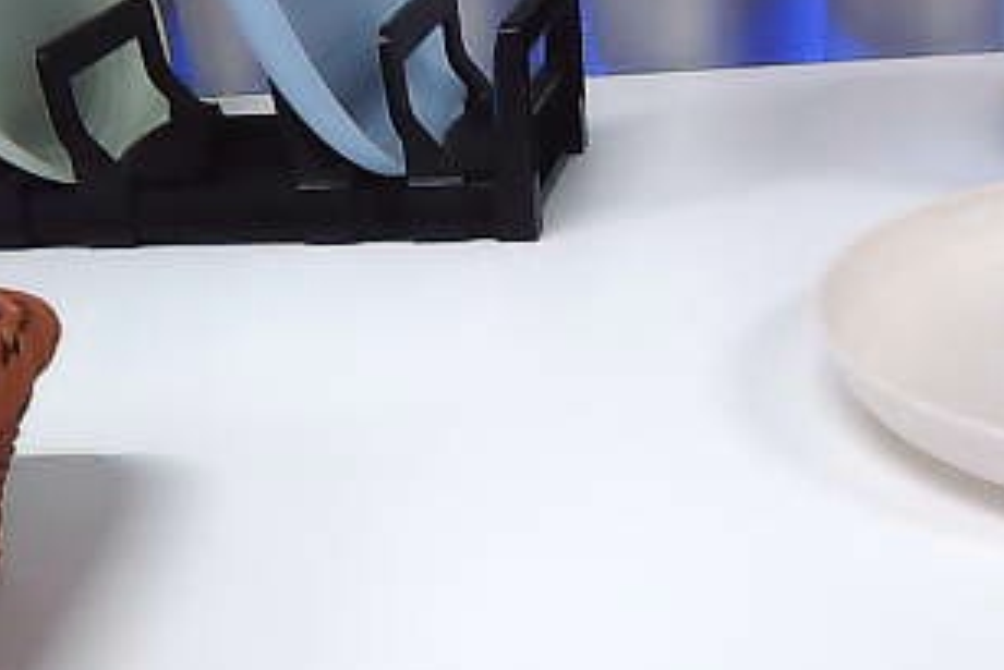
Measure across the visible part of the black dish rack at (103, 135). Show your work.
True span ≈ 9.3 cm
Opposite edges: (95, 17), (111, 242)
Span in pixels = √((111 - 95)² + (242 - 17)²) = 226 px
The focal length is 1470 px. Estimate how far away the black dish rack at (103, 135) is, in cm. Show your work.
Depth = focal length × true span / span in pixels = 1470 × 9.3 / 226 = 60.5 cm
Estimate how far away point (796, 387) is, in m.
0.436
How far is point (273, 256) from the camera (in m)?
0.585
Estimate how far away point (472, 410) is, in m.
0.451
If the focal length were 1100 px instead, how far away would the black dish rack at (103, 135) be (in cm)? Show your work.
Depth = focal length × true span / span in pixels = 1100 × 9.3 / 226 = 45.3 cm
